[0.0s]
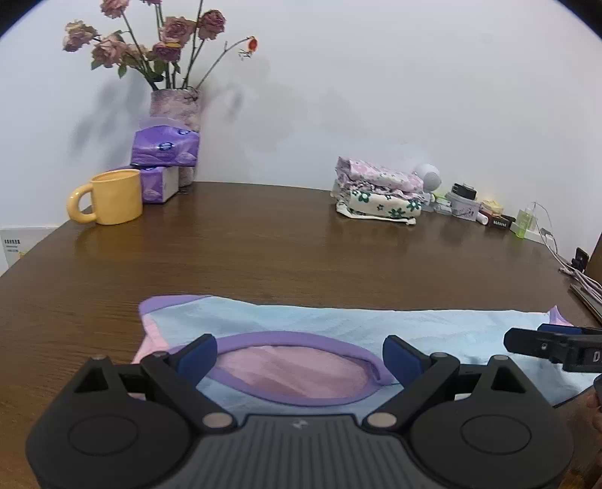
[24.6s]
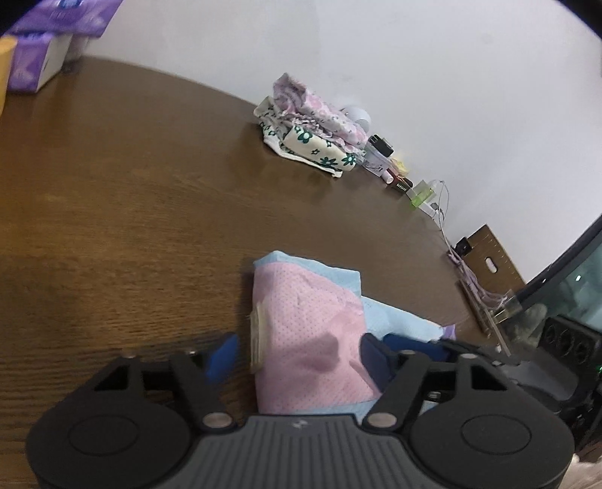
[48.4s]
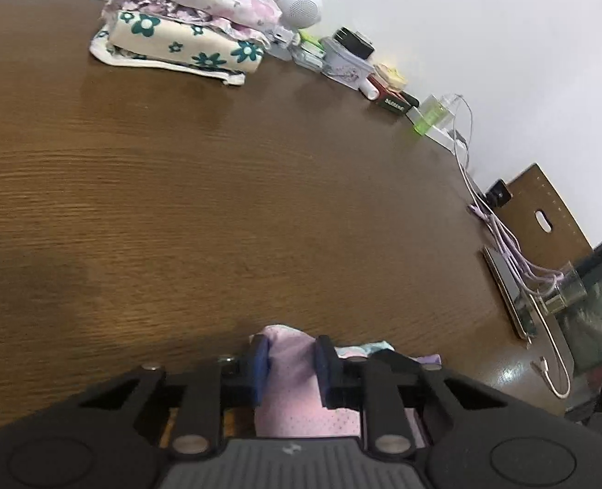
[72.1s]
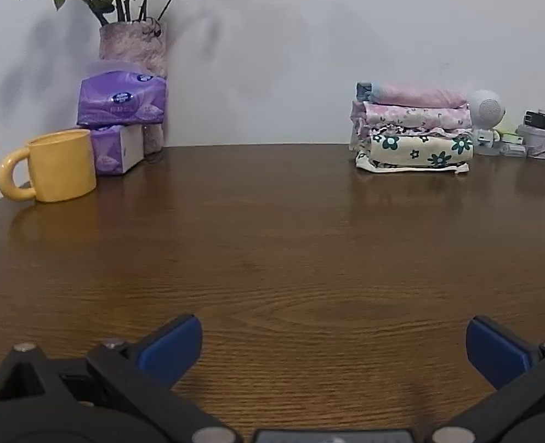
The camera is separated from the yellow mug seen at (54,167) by 46.3cm.
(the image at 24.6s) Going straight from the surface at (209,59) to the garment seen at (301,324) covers 53.7cm.
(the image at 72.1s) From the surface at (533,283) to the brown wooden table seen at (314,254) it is 18.1cm.
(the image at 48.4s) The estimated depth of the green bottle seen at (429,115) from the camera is 72.2cm.
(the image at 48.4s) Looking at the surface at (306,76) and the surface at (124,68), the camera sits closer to the surface at (124,68).
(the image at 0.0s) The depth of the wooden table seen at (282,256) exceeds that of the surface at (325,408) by 19.6cm.
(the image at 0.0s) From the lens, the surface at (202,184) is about 64.5cm away.
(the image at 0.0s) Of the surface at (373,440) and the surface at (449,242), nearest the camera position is the surface at (373,440).
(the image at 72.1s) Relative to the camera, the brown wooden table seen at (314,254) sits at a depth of 33.3cm.
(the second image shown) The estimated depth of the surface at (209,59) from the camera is 40.7cm.
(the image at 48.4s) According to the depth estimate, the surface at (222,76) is 33.8cm from the camera.
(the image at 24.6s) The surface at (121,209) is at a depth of 16.9cm.
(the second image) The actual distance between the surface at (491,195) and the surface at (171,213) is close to 175.1cm.
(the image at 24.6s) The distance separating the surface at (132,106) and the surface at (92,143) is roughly 11.2cm.
